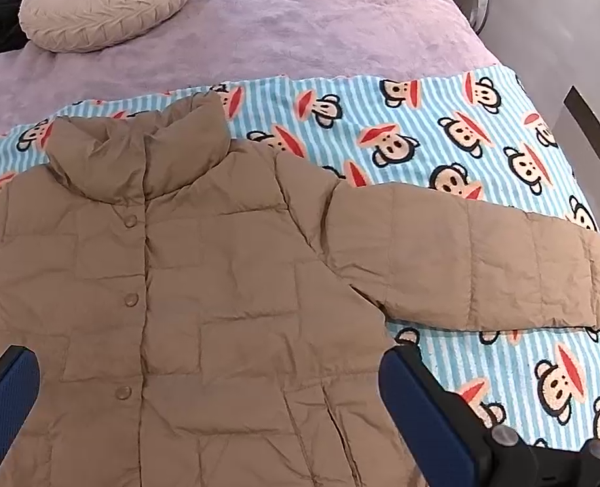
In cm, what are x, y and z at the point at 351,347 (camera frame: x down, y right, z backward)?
(9.4, 5.0, -36.2)

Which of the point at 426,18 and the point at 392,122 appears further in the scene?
the point at 426,18

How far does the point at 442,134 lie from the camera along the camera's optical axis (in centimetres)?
51.7

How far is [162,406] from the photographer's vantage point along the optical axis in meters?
0.329

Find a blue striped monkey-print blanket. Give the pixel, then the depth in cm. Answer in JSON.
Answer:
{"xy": [480, 154], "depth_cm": 50.4}

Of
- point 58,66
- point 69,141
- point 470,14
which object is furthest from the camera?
point 470,14

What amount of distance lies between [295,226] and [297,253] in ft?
0.111

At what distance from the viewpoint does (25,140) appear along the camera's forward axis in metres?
0.527

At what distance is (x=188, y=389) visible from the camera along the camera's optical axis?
339 mm

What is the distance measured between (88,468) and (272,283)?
0.820 ft

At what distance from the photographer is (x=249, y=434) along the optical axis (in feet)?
1.068

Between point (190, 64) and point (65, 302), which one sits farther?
point (190, 64)

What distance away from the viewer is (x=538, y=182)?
1.601 ft

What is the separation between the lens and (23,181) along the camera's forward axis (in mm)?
432

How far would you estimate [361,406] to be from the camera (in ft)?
1.124

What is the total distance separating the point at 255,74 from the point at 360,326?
45.9 centimetres

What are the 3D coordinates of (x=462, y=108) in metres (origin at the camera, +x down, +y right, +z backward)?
(-0.197, 0.255, -0.553)

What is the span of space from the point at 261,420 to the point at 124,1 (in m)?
0.723

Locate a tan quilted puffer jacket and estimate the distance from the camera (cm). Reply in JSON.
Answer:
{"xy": [191, 332], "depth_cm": 36.1}
